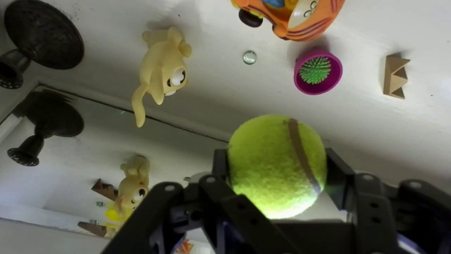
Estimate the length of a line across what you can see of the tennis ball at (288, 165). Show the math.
Actual size ≈ 5.4 cm
Opposite edges: (229, 169), (326, 164)
Size in pixels = sqrt((326 - 229)^2 + (169 - 164)^2) = 97 px
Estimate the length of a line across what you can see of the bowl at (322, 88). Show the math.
Actual size ≈ 6.1 cm
Opposite edges: (297, 58), (334, 86)
Size in pixels = sqrt((334 - 297)^2 + (86 - 58)^2) = 46 px
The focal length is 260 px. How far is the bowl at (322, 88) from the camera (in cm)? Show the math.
Distance = focal length * actual size / size in pixels = 260 * 6.1 / 46 = 34.5 cm
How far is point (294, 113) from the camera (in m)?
0.42
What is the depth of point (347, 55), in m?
0.34
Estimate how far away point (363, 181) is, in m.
0.12
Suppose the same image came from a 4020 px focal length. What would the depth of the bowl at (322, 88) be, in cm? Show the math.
Distance = focal length * actual size / size in pixels = 4020 * 6.1 / 46 = 533.1 cm
